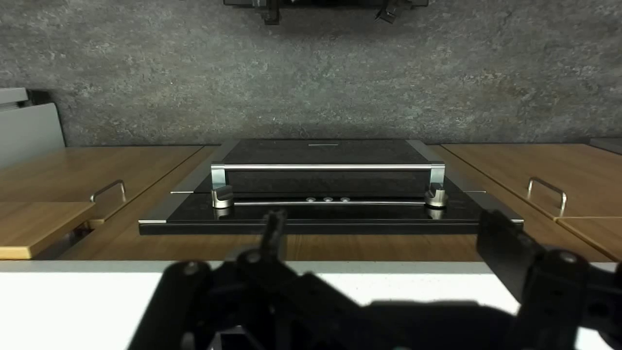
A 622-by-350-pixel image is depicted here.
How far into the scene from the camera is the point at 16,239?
1.581ft

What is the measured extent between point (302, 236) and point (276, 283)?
0.443 m

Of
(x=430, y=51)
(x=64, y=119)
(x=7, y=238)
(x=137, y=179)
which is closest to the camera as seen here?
(x=7, y=238)

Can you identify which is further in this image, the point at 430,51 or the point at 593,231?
the point at 430,51

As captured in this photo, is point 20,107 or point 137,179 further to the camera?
point 20,107

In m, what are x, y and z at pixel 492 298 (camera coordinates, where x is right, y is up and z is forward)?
(0.209, -0.143, 0.416)

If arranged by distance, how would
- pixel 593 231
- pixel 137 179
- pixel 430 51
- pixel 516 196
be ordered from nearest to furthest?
pixel 593 231, pixel 516 196, pixel 137 179, pixel 430 51

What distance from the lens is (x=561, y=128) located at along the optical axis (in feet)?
3.954

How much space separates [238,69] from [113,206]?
26.27 inches

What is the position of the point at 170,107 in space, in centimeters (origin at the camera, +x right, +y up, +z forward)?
(-49.0, 23.6, 123.0)

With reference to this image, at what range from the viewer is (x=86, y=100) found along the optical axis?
123.7 cm

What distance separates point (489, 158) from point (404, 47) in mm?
441

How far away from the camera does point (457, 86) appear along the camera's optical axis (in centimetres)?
117.0

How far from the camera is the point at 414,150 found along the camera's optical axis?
31.17 inches

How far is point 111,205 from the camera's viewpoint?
66.8 centimetres

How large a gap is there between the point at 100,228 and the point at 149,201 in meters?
0.118

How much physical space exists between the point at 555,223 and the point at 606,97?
35.17 inches

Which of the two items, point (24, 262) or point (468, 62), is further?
point (468, 62)

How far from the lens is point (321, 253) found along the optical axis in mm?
487

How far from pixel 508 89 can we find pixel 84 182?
4.113ft

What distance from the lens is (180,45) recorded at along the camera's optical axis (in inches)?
45.71

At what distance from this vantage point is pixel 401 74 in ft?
3.813

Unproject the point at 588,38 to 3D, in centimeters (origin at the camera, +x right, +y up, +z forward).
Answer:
(86.3, 43.1, 111.7)
